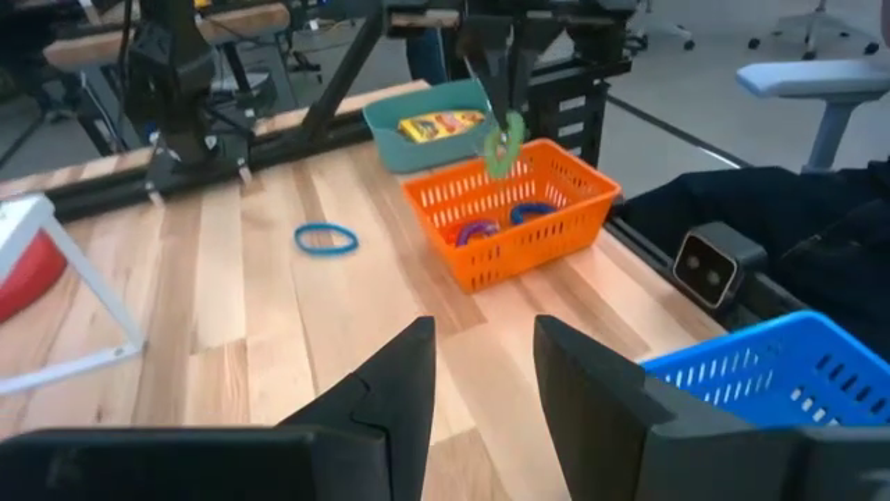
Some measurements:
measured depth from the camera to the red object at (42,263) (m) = 0.434
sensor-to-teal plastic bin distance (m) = 0.513
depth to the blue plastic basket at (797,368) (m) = 0.251
